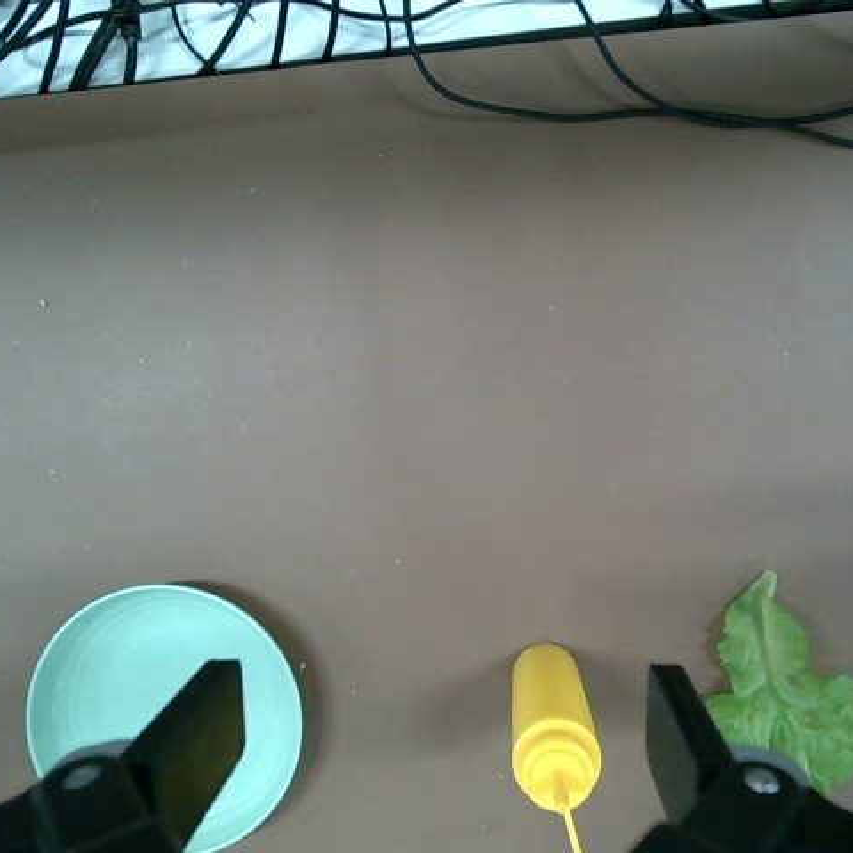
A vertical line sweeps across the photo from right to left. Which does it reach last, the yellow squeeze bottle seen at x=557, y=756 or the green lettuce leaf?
the yellow squeeze bottle
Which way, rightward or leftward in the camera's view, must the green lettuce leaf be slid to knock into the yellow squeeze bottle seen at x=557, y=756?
leftward
